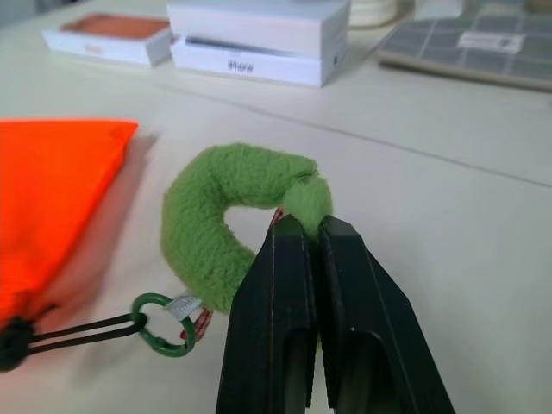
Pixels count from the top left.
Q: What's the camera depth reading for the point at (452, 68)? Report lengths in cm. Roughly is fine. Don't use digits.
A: thirty-two centimetres
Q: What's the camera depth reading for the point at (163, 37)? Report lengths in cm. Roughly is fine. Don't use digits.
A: forty-one centimetres
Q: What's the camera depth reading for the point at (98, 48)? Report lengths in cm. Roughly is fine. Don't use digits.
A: forty-one centimetres
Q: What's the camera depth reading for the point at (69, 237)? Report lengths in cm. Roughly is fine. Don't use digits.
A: nineteen centimetres
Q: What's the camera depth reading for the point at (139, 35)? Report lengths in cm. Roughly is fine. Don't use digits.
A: forty-one centimetres
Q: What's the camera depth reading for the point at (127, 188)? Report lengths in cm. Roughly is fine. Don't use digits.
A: twenty-four centimetres
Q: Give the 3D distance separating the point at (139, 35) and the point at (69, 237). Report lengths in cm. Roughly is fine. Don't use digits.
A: thirty-one centimetres
